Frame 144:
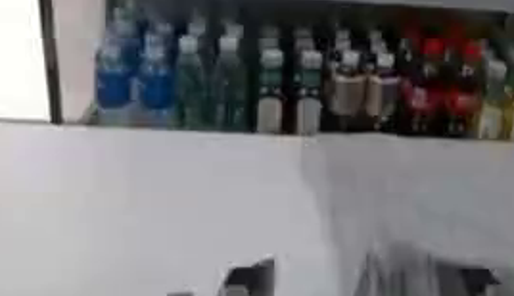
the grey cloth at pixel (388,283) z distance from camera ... 28.7 centimeters.
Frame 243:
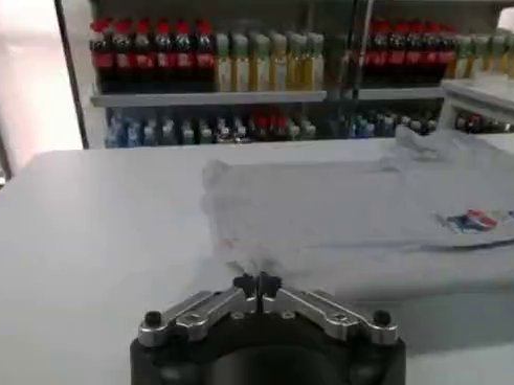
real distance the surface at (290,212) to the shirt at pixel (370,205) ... 10.2 centimeters.
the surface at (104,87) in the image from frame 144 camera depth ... 117.4 centimeters.
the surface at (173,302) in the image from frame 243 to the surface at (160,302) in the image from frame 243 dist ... 1.0 centimeters.
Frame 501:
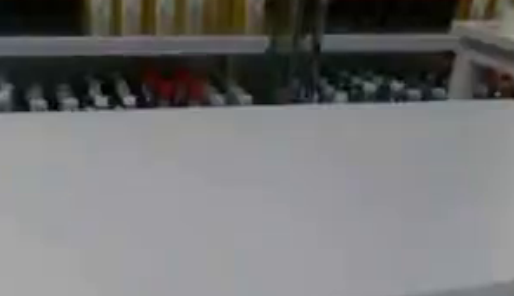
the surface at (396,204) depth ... 43.8 centimeters.
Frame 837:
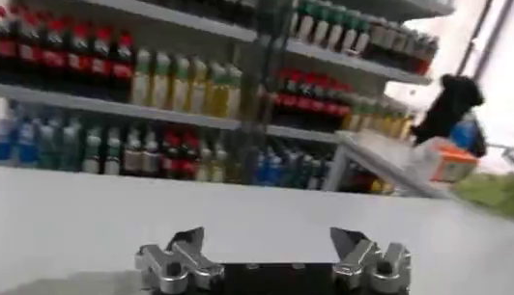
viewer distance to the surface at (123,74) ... 114.5 centimeters.
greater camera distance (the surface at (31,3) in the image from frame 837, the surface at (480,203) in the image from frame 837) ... The surface at (31,3) in the image from frame 837.
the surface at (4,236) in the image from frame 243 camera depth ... 34.7 centimeters.
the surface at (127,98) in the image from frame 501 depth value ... 135.0 centimeters.
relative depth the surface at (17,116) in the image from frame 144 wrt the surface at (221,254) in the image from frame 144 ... 164.0 centimeters.
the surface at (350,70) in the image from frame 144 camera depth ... 116.4 centimeters.
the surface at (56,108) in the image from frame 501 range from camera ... 131.1 centimeters.
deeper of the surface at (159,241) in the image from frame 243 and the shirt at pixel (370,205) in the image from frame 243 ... The shirt at pixel (370,205) in the image from frame 243.
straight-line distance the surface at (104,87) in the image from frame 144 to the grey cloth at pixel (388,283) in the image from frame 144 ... 96.2 centimeters.
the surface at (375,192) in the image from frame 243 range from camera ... 46.1 centimeters.
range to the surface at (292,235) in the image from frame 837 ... 46.6 centimeters.
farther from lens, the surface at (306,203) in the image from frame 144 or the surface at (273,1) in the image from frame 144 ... The surface at (273,1) in the image from frame 144.
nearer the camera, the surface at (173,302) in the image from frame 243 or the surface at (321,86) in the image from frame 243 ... The surface at (173,302) in the image from frame 243.
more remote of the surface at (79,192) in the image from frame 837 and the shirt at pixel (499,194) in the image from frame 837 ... The shirt at pixel (499,194) in the image from frame 837.
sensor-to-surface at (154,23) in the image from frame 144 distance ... 129.5 centimeters.
